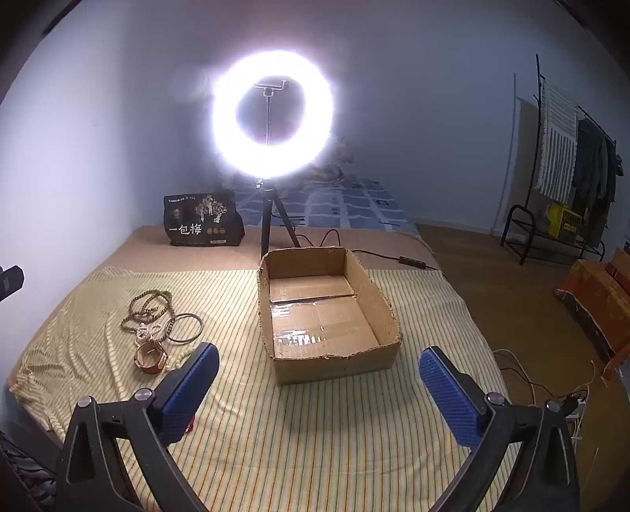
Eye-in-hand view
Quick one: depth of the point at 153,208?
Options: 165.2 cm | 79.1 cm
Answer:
79.1 cm
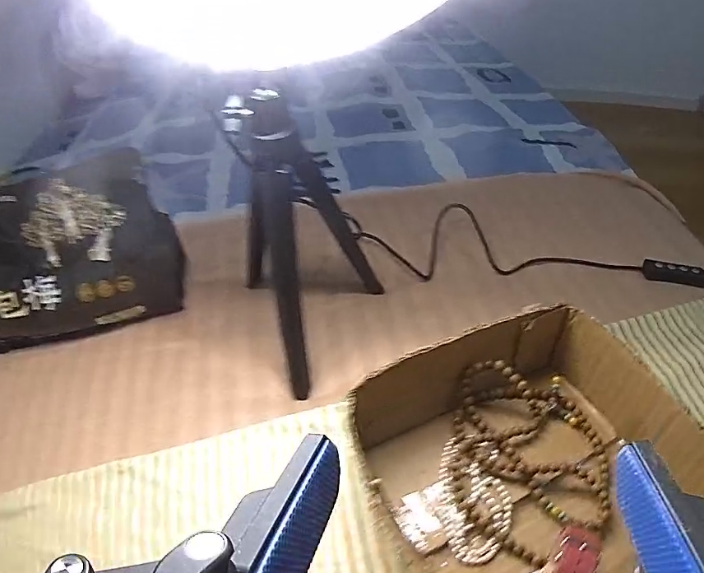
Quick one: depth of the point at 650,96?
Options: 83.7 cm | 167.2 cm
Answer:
167.2 cm
